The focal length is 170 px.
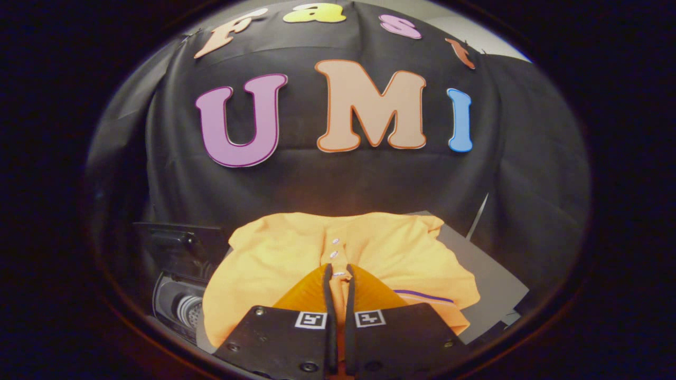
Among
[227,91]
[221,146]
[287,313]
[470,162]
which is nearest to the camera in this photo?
[287,313]

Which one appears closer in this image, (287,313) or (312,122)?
(287,313)

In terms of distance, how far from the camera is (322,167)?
18.39 inches

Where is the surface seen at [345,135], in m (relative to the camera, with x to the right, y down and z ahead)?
(0.009, -0.179, 0.416)

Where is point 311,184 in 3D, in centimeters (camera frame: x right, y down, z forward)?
(-8.7, -4.1, 49.0)

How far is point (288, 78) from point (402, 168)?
1.444 ft

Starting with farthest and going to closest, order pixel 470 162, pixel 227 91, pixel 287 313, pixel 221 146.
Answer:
pixel 470 162, pixel 221 146, pixel 227 91, pixel 287 313

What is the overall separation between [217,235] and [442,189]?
2.280 ft

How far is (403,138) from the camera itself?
44.4 centimetres

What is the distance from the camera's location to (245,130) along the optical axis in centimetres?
39.5

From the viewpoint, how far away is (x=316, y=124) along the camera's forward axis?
40.1 centimetres

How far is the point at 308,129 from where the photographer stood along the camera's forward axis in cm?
40.6

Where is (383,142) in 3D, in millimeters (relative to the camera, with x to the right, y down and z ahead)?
(114, -171, 446)

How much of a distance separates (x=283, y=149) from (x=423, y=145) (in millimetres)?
410

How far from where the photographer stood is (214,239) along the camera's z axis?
10.61 inches

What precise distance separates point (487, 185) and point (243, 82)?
3.516 feet

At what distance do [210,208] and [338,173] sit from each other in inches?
18.35

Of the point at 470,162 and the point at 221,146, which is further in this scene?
the point at 470,162

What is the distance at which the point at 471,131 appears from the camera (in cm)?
48.2

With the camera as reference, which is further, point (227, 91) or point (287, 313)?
point (227, 91)

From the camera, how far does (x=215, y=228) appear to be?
0.26 m

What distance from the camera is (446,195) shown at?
1.920ft

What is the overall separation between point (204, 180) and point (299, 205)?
34.8 cm
